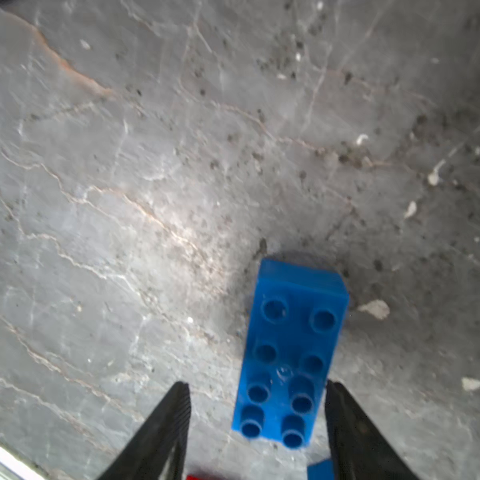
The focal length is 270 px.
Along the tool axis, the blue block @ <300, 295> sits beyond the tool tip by 0.009m.
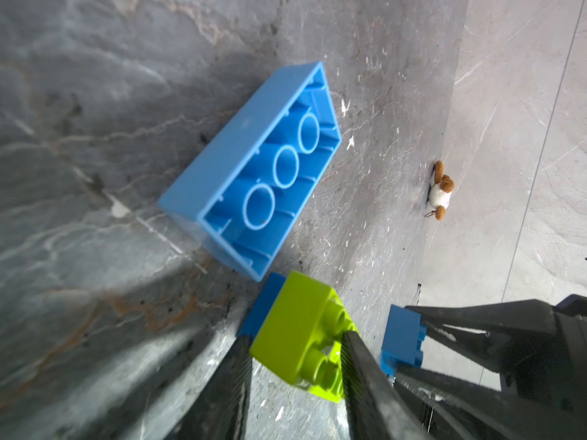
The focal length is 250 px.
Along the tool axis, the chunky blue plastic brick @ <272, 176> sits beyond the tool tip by 0.008m.
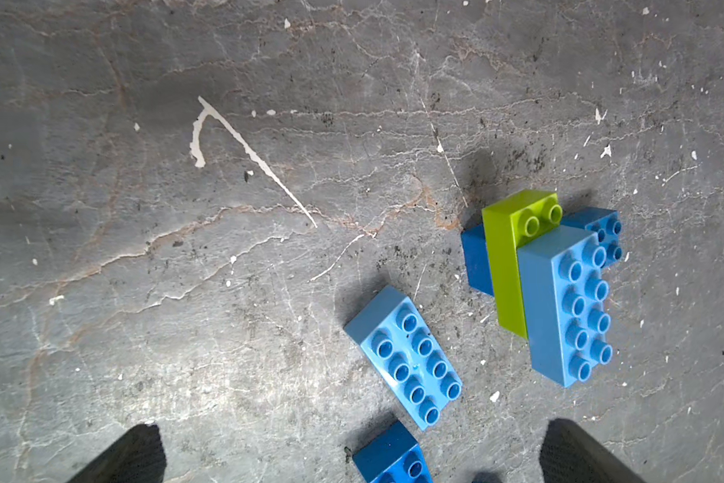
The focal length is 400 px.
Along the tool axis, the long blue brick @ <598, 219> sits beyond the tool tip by 0.155m.
